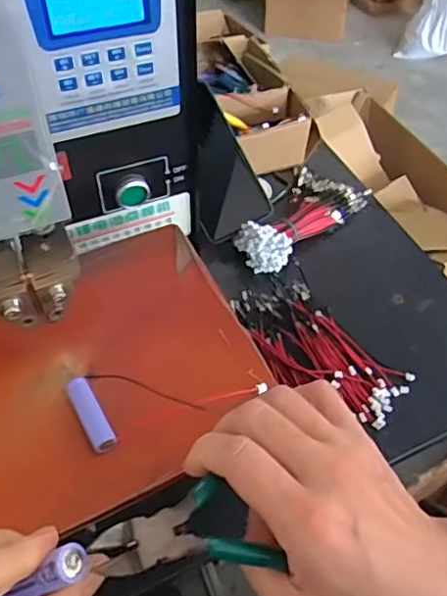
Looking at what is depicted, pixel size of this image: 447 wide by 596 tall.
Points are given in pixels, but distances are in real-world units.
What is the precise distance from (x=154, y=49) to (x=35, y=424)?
0.270 metres

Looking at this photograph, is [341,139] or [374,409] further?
[341,139]

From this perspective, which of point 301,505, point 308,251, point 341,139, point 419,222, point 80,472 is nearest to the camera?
point 301,505

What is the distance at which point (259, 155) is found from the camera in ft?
2.297

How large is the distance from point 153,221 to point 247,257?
129 mm

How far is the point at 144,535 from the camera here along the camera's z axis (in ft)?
0.774

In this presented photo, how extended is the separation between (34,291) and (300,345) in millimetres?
294

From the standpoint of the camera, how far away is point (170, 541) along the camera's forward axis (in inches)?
9.38

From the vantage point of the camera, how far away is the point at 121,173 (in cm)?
48.2

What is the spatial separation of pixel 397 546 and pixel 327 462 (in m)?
0.046

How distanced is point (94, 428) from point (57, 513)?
0.165 feet

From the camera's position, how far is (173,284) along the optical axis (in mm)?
452

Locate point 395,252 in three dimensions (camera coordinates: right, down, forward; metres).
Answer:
(0.197, -0.052, 0.645)

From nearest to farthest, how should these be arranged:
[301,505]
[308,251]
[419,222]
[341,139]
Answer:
[301,505]
[308,251]
[419,222]
[341,139]

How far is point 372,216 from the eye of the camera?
0.690 m

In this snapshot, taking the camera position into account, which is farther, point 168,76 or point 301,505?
point 168,76

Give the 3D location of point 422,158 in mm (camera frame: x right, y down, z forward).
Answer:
(461, -323, 1286)

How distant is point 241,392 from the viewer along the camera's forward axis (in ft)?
1.273

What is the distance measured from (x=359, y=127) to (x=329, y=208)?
0.793 m

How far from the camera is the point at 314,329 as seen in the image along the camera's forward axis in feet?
1.847

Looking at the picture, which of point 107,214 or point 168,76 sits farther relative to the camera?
point 107,214

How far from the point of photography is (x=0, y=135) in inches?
10.65

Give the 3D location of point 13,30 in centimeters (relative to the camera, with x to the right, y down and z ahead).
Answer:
(-8.8, -11.2, 23.9)
